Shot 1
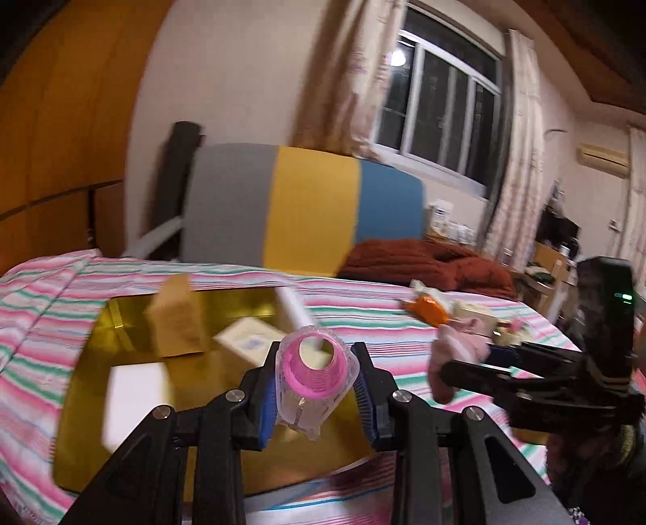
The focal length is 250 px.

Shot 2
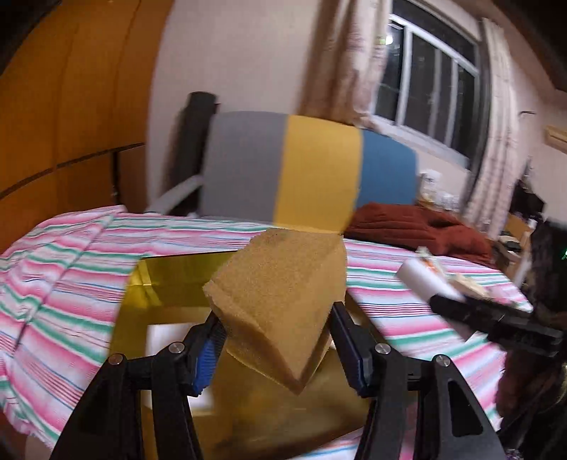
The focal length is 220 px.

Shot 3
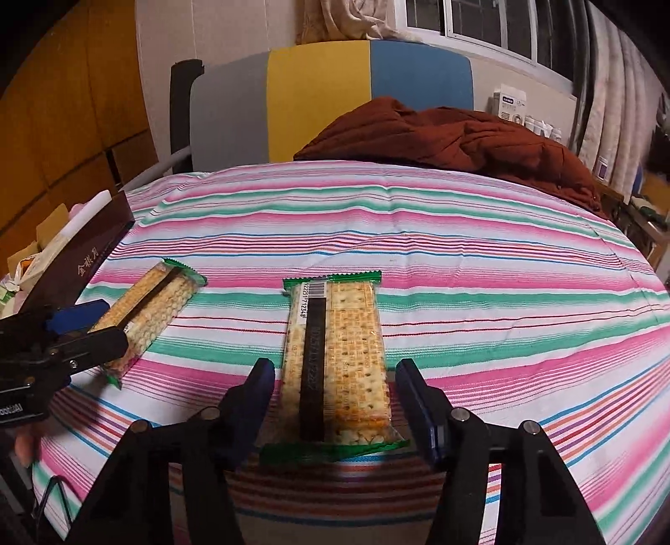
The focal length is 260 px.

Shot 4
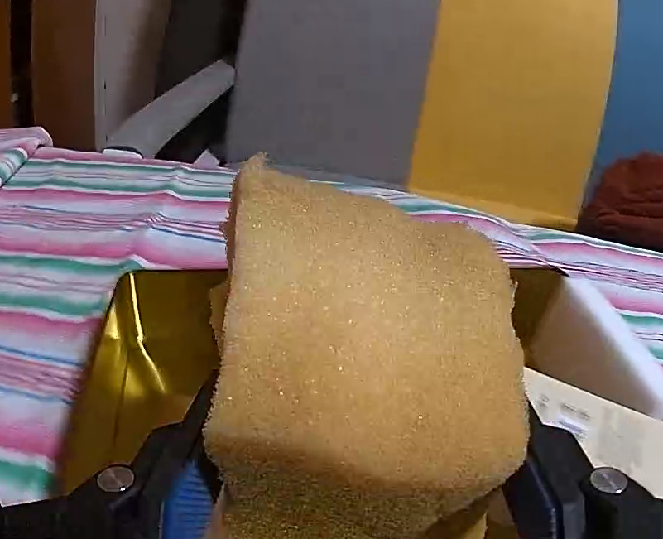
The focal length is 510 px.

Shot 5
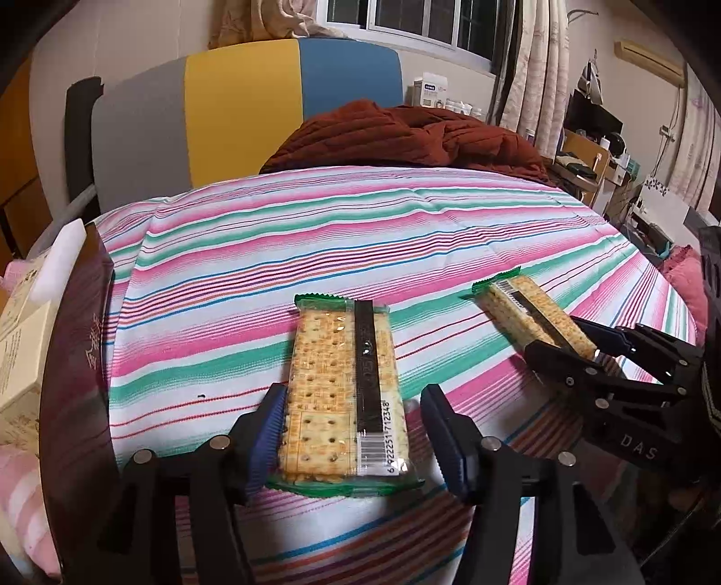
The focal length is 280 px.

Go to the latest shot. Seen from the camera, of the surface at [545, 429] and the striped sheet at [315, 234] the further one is the striped sheet at [315, 234].
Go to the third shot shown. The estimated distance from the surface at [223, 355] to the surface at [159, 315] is 58 mm.
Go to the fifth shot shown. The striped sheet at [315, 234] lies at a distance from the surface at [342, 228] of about 27 mm.
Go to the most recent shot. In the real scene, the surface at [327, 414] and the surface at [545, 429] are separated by 118 mm, point to point.
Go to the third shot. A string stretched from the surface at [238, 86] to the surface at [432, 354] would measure 1095 mm.
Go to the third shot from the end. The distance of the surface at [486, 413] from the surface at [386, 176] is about 313 mm.
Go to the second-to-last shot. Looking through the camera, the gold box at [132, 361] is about 262 mm away.
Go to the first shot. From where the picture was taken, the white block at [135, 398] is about 162 mm away.
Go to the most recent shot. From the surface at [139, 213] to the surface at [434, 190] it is 396 mm.
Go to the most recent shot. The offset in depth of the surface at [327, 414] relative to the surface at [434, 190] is -241 mm.
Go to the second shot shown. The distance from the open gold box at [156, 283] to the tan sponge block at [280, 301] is 281 mm.
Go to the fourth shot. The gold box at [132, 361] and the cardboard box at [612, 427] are 241 mm apart.
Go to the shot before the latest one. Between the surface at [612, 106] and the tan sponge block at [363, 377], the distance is 1051 mm.
